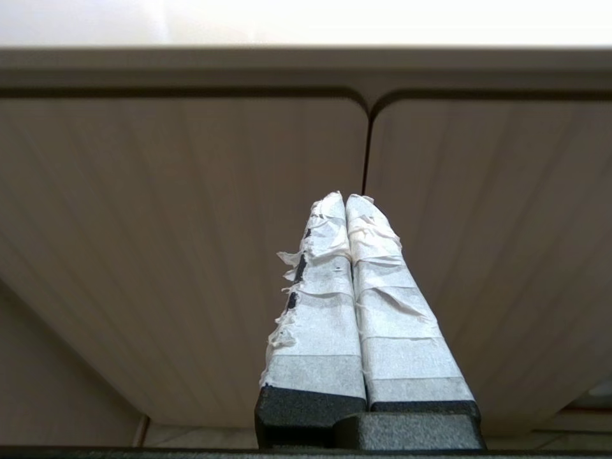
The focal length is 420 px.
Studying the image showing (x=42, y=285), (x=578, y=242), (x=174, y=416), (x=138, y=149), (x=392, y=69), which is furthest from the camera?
(x=174, y=416)

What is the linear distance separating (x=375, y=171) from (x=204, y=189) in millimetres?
136

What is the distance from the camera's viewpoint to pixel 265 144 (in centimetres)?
29.6

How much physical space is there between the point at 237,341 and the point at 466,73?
0.41 metres

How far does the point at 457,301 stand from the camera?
43.1 cm

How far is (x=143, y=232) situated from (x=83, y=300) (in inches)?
6.50

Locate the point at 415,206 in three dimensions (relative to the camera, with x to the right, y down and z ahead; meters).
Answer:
(0.088, -0.018, 0.332)

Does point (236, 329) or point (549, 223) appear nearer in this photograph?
point (549, 223)

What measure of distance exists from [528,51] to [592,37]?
0.133 feet

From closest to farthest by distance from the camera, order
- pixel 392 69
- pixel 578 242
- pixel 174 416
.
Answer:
pixel 392 69 < pixel 578 242 < pixel 174 416

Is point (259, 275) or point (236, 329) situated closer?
point (259, 275)

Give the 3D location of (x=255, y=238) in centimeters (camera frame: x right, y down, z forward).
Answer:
(-4.5, 0.8, 37.3)

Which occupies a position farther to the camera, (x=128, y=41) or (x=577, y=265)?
(x=577, y=265)

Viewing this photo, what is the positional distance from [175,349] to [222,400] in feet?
0.67

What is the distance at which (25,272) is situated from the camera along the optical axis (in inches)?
17.14

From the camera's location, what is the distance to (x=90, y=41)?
257 mm

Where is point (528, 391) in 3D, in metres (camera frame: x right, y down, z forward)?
(0.332, 0.241, 0.606)

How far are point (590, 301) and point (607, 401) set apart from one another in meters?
0.49

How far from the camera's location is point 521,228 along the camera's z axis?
0.34 m

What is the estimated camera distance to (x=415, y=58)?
0.815 ft

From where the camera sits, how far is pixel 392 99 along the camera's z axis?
0.879ft

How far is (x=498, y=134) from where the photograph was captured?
0.28 meters

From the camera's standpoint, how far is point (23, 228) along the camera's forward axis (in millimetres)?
380
